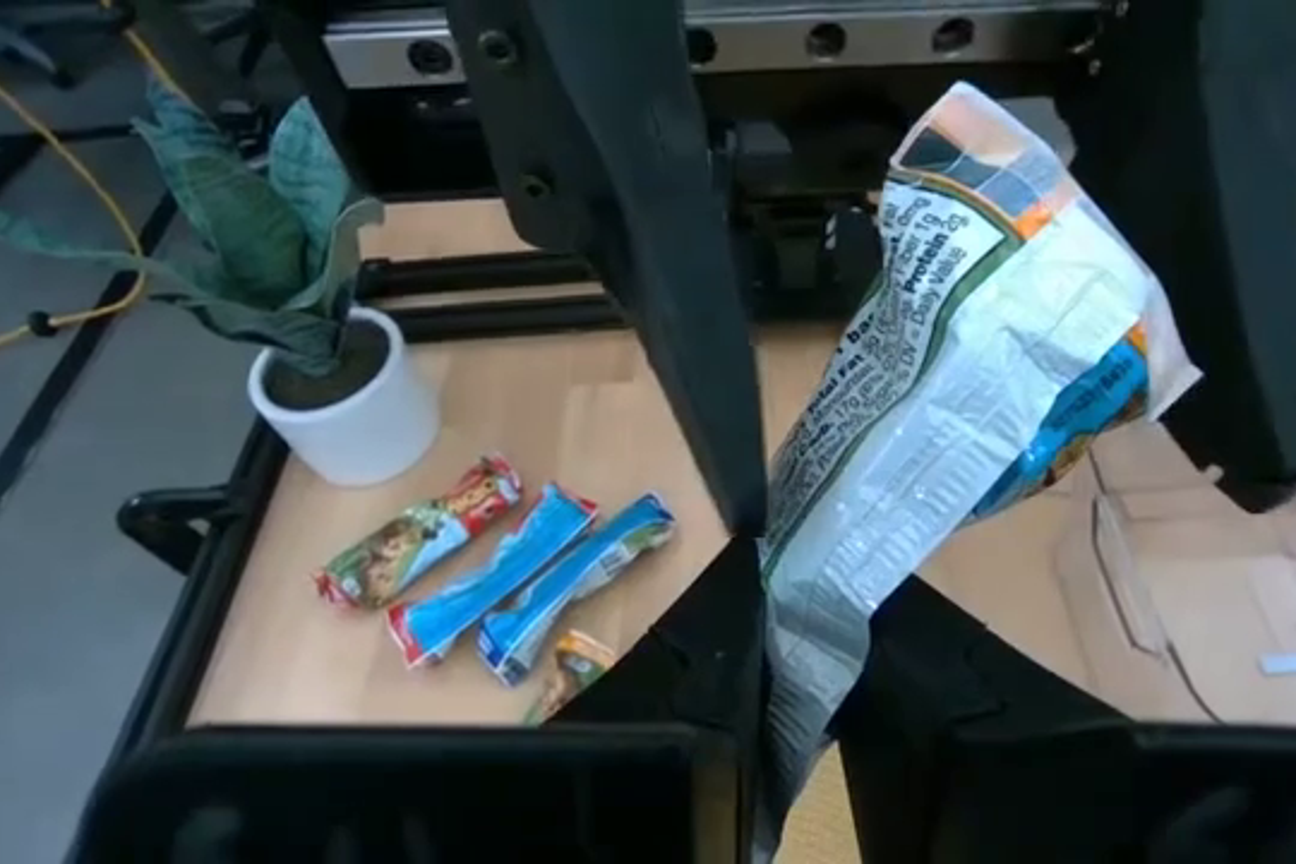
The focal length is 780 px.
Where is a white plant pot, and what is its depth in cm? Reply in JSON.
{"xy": [361, 440], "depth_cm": 48.6}
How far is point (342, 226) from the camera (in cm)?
38.6
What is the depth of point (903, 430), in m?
0.085
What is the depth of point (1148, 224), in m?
0.109
